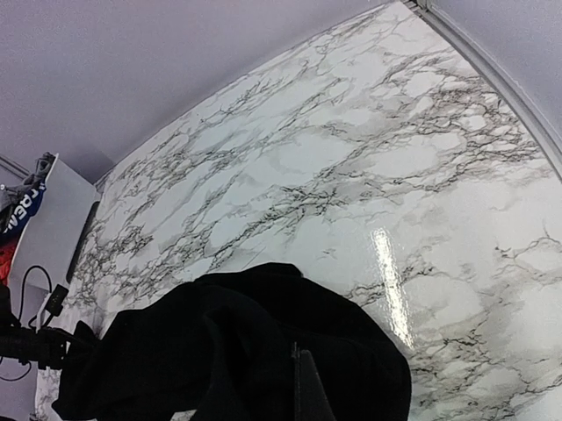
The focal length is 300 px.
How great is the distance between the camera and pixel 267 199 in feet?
1.268

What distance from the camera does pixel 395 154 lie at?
31.7 cm

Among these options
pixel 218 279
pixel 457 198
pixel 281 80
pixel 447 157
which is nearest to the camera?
pixel 457 198

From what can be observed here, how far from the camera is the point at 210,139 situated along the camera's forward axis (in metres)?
0.528

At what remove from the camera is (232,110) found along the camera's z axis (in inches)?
21.08

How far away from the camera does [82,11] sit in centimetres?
44.1

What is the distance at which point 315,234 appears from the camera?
1.074 ft

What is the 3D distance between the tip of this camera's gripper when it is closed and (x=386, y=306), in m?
0.192

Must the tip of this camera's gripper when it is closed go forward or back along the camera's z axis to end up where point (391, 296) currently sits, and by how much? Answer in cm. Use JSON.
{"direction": "forward", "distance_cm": 16.1}

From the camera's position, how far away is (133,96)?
0.644 m

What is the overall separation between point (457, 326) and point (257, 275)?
0.200 metres

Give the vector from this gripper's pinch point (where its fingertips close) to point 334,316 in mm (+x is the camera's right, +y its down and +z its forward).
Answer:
(52, 44, 160)

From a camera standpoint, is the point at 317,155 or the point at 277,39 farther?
the point at 277,39

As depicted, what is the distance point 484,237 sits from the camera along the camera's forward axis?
0.751ft

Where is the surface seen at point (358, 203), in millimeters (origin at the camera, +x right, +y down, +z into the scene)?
(91, -5, 316)

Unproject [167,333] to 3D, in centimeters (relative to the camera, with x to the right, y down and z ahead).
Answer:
(-13.0, 15.3, 33.2)

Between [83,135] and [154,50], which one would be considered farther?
[83,135]

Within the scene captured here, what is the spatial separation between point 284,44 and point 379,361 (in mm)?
589

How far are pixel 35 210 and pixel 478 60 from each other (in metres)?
0.879

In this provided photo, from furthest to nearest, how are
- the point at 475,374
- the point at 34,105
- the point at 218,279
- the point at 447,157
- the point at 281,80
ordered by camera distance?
the point at 34,105
the point at 281,80
the point at 218,279
the point at 447,157
the point at 475,374

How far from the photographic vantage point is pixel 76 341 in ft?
1.309

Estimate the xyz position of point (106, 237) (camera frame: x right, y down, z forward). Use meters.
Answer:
(-0.360, 0.063, 0.584)

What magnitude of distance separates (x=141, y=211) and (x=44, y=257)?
317 millimetres

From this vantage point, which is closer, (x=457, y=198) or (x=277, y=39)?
(x=457, y=198)

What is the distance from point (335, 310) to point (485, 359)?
14.1 cm

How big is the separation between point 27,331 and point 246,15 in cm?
68.9

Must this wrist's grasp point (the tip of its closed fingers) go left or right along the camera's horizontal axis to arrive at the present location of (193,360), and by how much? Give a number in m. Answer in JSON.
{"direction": "left", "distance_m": 0.091}
